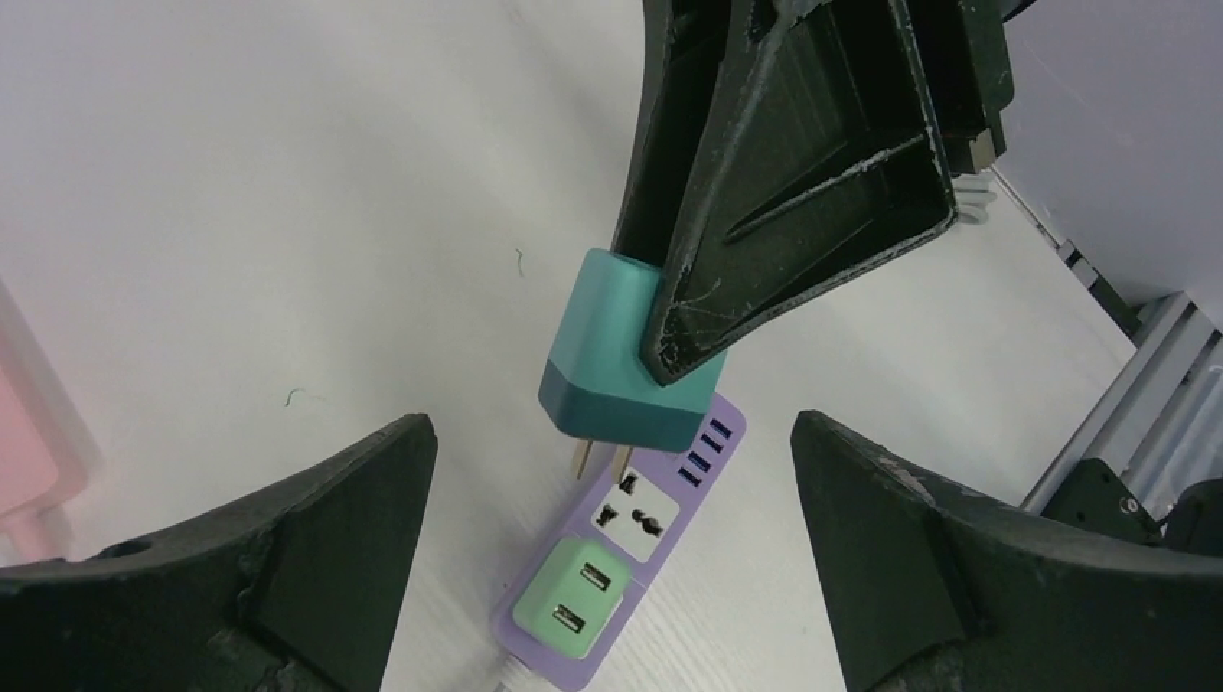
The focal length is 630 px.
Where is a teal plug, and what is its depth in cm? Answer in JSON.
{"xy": [605, 402], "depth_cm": 15.2}
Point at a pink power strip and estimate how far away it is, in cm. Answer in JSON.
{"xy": [39, 464], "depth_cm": 23.9}
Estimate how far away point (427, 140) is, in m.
0.361
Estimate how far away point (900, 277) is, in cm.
43.2
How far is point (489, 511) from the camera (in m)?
0.307
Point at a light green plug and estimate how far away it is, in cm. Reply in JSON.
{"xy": [567, 604], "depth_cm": 23.2}
